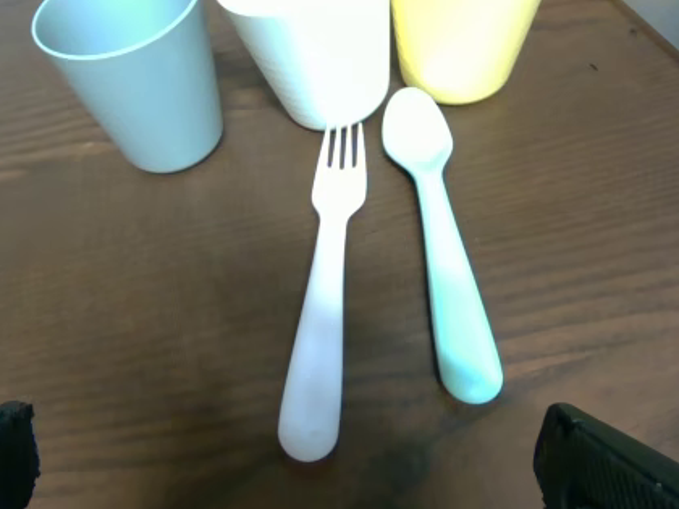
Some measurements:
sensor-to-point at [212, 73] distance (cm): 25.2
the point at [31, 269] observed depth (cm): 24.3
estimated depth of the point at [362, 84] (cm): 25.7
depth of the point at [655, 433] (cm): 19.0
